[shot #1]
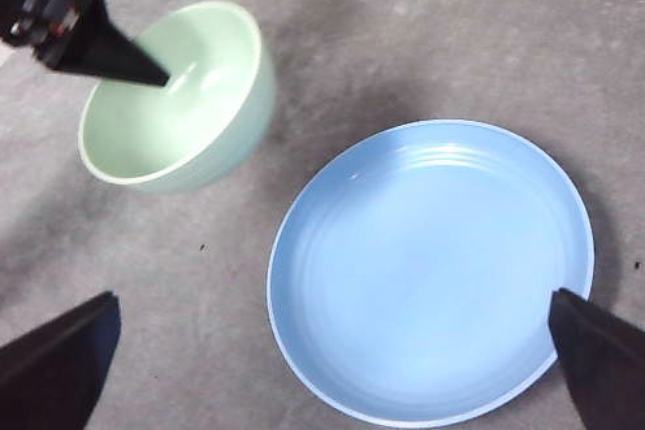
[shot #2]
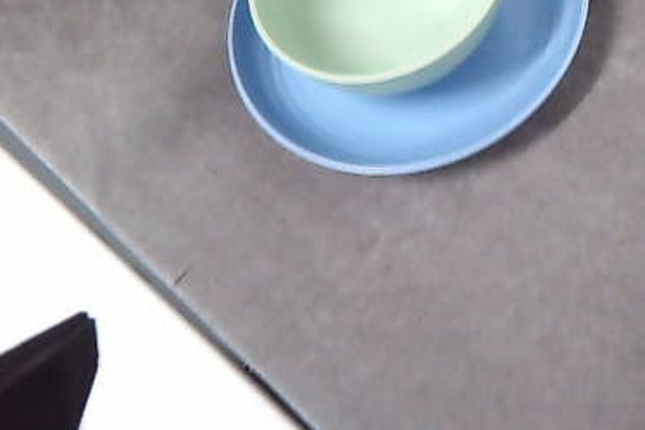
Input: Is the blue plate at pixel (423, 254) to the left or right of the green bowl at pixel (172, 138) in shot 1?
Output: Right.
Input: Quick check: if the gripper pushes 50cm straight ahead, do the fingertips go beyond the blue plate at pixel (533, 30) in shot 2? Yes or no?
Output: Yes.
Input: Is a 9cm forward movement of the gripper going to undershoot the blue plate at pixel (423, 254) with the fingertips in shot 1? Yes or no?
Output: Yes.
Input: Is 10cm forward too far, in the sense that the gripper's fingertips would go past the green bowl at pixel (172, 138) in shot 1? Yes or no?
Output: No.
